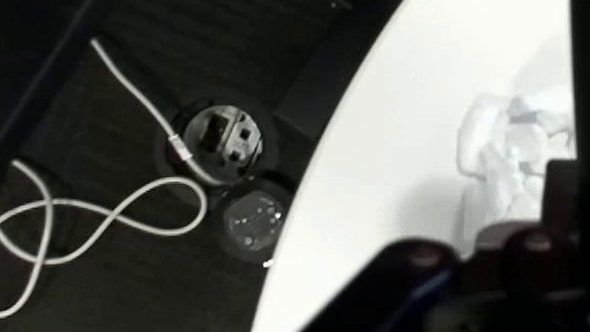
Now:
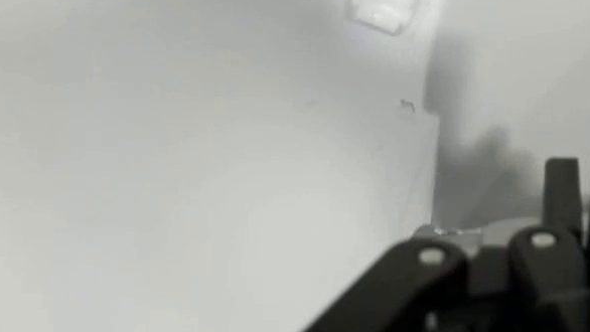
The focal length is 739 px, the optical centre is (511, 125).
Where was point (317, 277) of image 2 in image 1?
out of view
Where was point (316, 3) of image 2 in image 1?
out of view
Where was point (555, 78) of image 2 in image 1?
out of view
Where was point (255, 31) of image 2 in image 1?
hidden
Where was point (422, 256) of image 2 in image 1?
on the gripper
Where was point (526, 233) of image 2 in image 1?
on the gripper
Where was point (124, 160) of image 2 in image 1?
out of view
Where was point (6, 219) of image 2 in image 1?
out of view
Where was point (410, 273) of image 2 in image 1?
on the gripper
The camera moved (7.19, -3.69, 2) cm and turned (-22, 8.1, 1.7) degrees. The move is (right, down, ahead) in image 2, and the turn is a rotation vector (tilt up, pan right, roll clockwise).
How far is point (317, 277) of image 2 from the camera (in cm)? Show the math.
In image 1: out of view, so can't triangulate
Estimated depth: about 36.9 cm
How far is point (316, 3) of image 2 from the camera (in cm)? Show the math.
In image 1: out of view, so can't triangulate
Estimated depth: about 31.7 cm
